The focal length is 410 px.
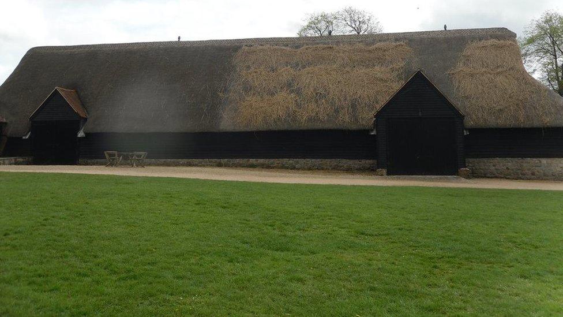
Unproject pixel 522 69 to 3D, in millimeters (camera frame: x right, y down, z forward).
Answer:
(13996, -5184, 24000)

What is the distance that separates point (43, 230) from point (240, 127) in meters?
16.0

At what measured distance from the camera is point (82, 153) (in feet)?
82.0

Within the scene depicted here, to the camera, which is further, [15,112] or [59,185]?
[15,112]

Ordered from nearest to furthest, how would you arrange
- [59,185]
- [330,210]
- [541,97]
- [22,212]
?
[22,212] → [330,210] → [59,185] → [541,97]

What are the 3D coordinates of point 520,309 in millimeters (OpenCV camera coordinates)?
(3111, 1967, 5387)

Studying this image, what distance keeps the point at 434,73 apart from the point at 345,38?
21.8 feet

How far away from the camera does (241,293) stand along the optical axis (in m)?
5.56

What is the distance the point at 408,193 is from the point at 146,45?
23.1m

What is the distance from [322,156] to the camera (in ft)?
76.2

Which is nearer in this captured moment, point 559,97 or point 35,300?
point 35,300

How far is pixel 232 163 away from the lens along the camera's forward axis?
24.0 meters

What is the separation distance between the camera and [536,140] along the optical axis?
21.7 meters

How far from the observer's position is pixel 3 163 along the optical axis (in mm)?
23266

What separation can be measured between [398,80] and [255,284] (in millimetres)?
20900

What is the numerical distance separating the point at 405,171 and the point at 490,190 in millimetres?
5447

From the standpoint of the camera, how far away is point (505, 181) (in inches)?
796

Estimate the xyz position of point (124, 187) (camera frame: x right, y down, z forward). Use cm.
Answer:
(-503, 94, 1326)

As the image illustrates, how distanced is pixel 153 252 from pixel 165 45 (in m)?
25.5

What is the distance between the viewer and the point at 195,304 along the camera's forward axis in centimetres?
519

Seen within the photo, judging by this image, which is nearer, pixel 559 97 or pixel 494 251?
pixel 494 251

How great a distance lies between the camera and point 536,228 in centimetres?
959

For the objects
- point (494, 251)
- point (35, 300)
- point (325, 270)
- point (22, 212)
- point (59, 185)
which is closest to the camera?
point (35, 300)
